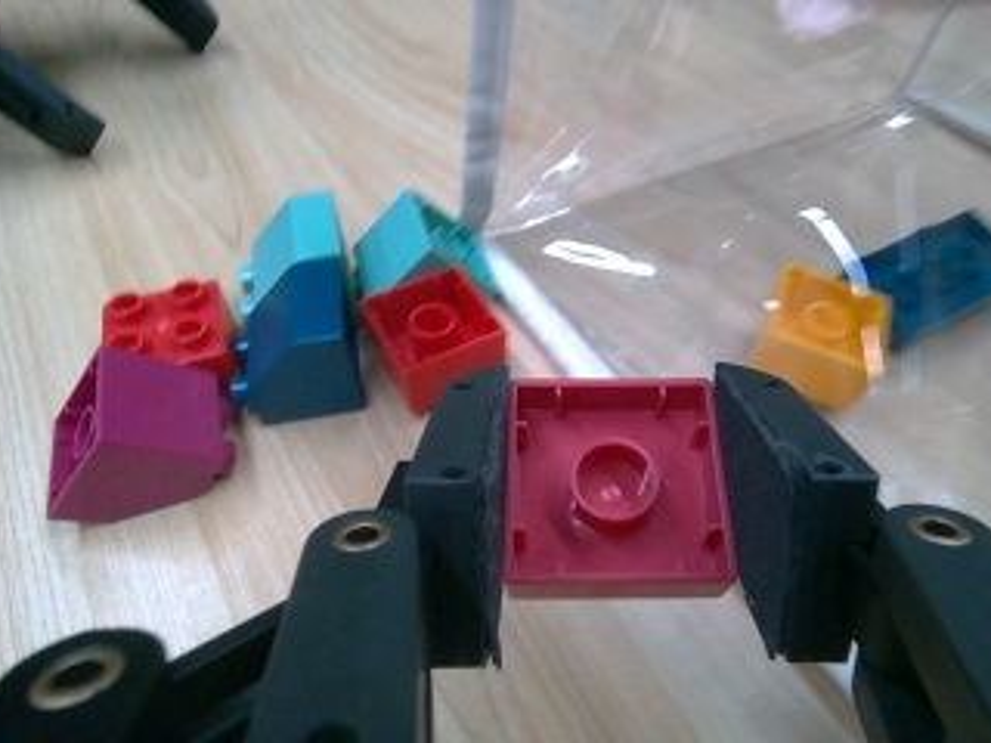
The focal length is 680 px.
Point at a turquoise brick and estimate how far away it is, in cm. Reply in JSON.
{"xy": [413, 243], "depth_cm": 20.1}
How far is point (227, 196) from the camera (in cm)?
25.8
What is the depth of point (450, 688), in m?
0.149
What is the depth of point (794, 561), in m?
0.074
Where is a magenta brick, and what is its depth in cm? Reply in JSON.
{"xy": [144, 450], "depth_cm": 15.5}
